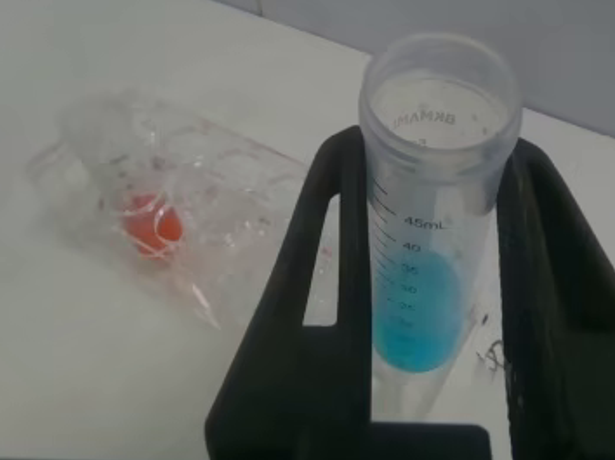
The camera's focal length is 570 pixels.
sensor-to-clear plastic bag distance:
11.6 inches
